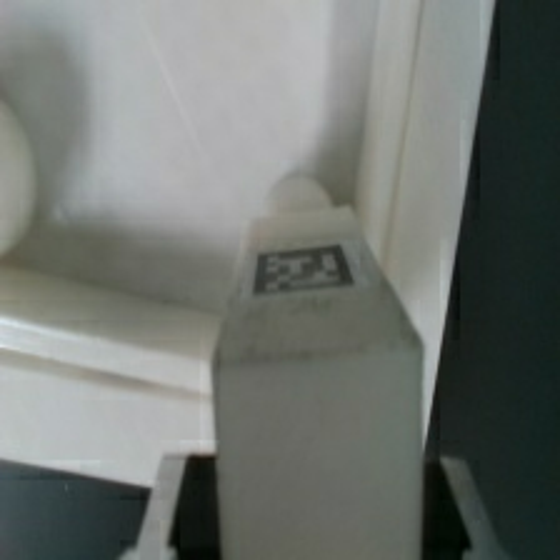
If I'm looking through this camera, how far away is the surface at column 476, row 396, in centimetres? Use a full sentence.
The camera's distance to the surface at column 476, row 396 comes out to 16.2 centimetres.

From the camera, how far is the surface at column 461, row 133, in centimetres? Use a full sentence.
The distance between the lens and the surface at column 461, row 133 is 11.7 centimetres.

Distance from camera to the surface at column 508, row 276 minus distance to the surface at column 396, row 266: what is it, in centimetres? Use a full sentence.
Relative to the camera, the surface at column 508, row 276 is deeper than the surface at column 396, row 266 by 2.9 centimetres.

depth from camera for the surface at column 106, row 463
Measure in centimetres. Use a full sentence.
From the lens, the surface at column 106, row 463 is about 13.5 centimetres away.

